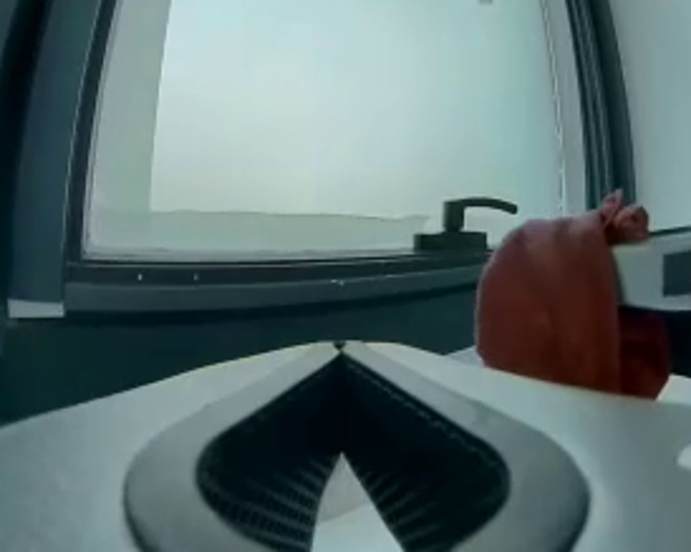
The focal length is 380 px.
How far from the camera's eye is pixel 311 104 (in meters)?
0.359

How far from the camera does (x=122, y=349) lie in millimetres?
236

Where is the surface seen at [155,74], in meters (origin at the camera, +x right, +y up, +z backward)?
(-0.164, 0.163, -0.270)

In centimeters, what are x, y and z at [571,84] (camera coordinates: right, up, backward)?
(45.4, 35.1, -62.5)

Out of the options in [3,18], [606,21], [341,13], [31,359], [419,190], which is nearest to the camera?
[3,18]

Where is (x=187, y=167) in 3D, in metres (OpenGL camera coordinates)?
(-0.136, 0.088, -0.303)

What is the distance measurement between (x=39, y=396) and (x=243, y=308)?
0.147m

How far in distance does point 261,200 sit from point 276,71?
129 mm

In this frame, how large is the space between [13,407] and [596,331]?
320 millimetres

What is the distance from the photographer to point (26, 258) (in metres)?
0.181

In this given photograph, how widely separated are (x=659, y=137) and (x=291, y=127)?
27.90 inches

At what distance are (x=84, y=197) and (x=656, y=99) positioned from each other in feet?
2.949

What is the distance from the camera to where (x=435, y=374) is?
9.9cm

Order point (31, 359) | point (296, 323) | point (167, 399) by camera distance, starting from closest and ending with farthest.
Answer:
point (167, 399), point (31, 359), point (296, 323)

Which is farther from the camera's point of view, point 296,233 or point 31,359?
point 296,233

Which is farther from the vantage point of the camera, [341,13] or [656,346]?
[341,13]

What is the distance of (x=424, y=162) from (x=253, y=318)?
11.62 inches

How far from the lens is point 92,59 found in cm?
18.3

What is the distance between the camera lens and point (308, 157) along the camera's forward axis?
1.199ft

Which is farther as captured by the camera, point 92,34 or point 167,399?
point 92,34

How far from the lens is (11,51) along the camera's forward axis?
0.138 meters

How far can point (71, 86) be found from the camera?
0.175m

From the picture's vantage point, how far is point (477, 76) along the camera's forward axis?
1.657 feet
